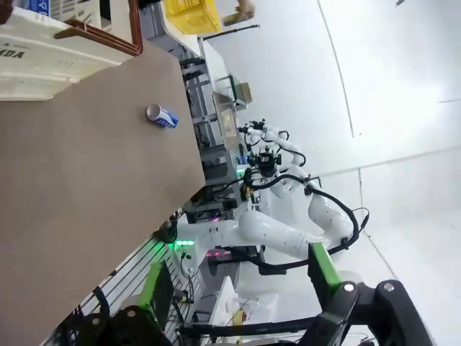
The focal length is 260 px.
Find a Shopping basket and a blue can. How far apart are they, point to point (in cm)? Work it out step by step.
Shopping basket: pixel (50, 50), depth ≈ 20.6 cm
Blue can: pixel (162, 116), depth ≈ 74.5 cm
Gap across the image ≈ 4.9 cm
Depth gap = 74.5 − 20.6 = 53.9 cm
Total distance = √(gap across the image² + depth gap²) = √(4.9² + 53.9²) = 54.1 cm
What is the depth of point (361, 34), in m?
3.653
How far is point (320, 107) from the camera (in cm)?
415.0
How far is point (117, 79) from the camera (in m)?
0.595
